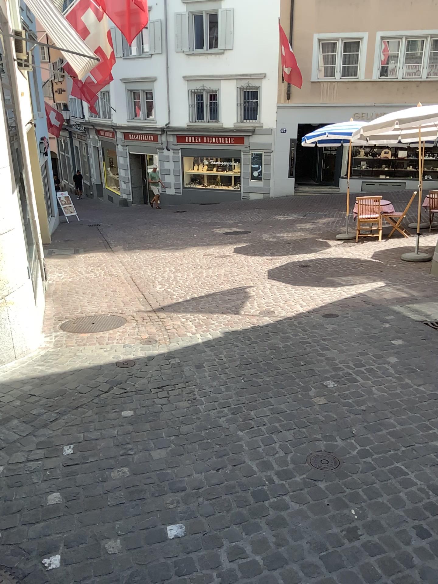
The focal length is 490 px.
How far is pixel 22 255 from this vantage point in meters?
4.26

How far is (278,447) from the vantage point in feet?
9.29

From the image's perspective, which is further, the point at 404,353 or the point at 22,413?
the point at 404,353

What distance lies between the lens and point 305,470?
2.61 meters

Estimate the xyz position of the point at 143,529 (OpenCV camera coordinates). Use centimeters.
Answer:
(-35, 111, 226)

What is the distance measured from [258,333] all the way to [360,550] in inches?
109

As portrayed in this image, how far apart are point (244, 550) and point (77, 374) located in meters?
2.26

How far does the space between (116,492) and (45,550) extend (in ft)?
1.44

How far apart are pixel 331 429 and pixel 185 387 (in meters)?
1.17

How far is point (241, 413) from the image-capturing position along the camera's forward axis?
10.6ft

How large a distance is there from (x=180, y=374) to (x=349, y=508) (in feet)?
6.24

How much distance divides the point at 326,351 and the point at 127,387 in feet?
5.63

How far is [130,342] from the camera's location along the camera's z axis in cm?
464

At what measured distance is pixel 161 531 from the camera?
2.24 metres

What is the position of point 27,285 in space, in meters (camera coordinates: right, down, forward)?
(-1.72, -0.05, 4.35)

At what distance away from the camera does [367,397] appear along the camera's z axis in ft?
11.0

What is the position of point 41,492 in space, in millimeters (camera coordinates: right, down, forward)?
(-936, 1060, 2545)

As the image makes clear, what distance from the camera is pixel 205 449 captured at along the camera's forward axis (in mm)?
2857

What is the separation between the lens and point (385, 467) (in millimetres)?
2564
